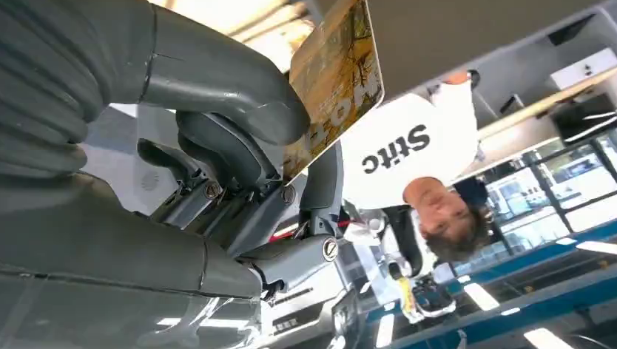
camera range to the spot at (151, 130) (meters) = 1.5
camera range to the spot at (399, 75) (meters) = 0.3
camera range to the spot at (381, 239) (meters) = 1.9
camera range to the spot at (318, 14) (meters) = 0.5
